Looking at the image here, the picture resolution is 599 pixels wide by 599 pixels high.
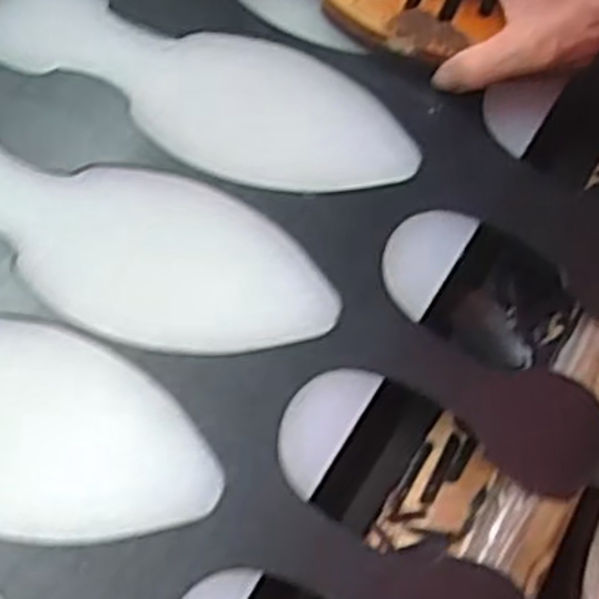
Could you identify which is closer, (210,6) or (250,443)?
(250,443)

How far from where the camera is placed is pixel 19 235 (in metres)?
0.464

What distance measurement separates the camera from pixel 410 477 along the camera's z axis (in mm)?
482

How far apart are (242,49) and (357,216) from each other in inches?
4.91

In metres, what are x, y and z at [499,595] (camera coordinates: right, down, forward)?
(0.092, 0.137, 0.444)

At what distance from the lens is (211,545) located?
41.6cm

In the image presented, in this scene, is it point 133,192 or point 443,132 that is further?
point 443,132

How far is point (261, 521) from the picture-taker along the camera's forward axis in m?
0.426

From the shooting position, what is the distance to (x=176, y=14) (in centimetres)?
52.3

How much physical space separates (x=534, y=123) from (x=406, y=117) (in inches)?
3.20

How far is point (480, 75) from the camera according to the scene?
51.4cm

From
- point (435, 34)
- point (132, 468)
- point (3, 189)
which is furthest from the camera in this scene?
point (435, 34)

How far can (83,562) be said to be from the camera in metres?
0.406

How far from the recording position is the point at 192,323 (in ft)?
1.498

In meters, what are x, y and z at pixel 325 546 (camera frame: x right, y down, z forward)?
(0.011, 0.112, 0.430)

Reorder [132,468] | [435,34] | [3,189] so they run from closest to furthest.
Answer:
1. [132,468]
2. [3,189]
3. [435,34]

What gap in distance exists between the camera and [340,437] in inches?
17.66

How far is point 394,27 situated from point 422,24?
0.018 meters

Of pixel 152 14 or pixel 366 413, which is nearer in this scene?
pixel 366 413

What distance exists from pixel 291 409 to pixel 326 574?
7.6 centimetres

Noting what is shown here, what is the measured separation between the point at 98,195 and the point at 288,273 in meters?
0.108

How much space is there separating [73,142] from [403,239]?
186mm

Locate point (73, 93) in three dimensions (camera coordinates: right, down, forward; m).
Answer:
(-0.127, -0.115, 0.503)
